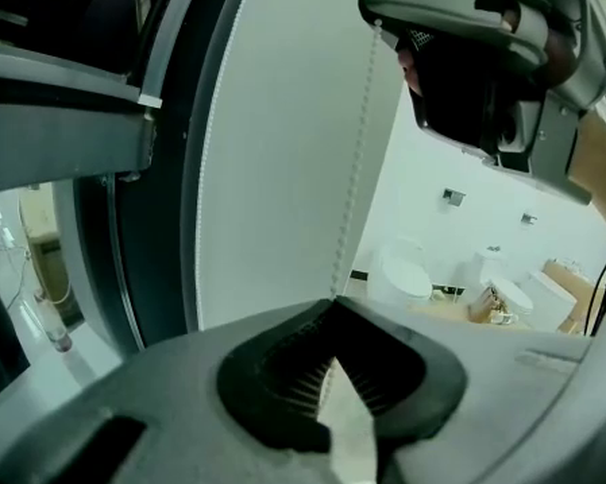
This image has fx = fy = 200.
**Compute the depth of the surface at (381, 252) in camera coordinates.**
About 153.3 centimeters from the camera.

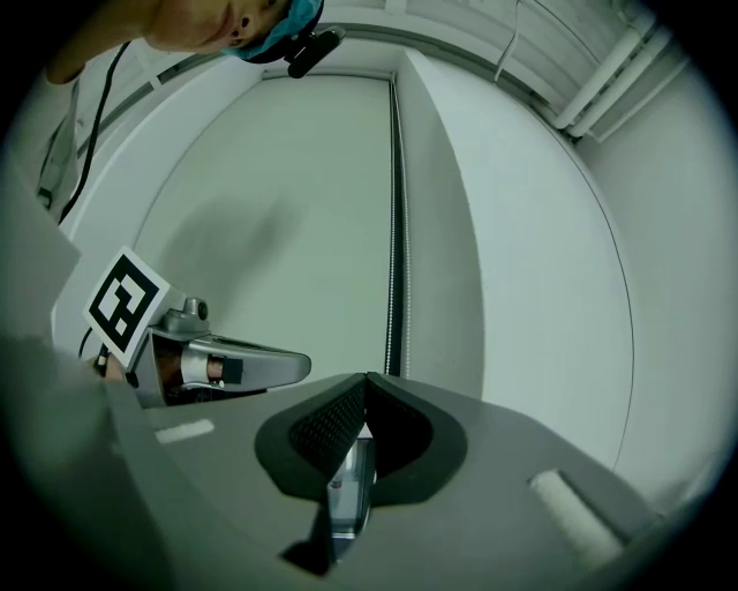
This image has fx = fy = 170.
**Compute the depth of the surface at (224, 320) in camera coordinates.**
About 26.5 centimeters from the camera.

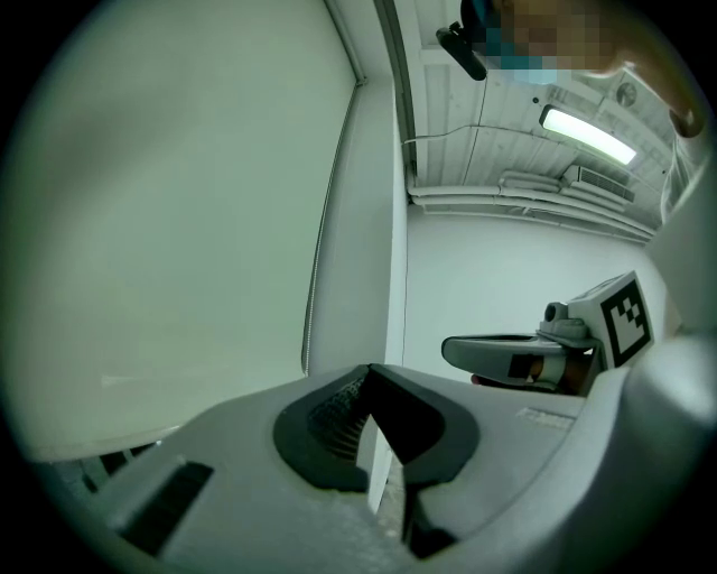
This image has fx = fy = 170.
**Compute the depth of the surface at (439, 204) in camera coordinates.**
About 175.0 centimeters from the camera.

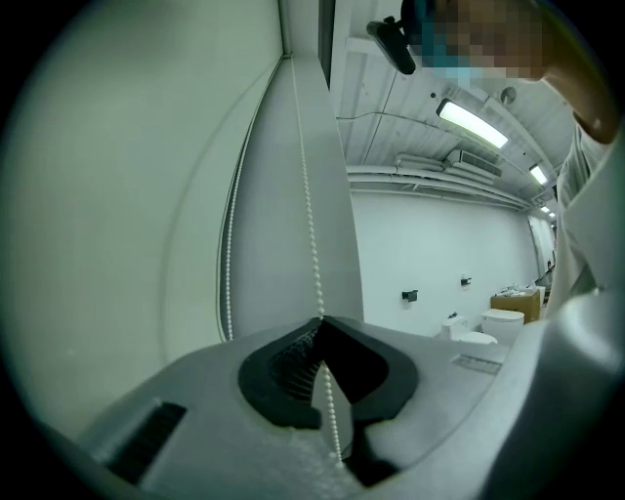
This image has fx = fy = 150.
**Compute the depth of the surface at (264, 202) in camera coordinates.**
About 24.1 centimeters from the camera.

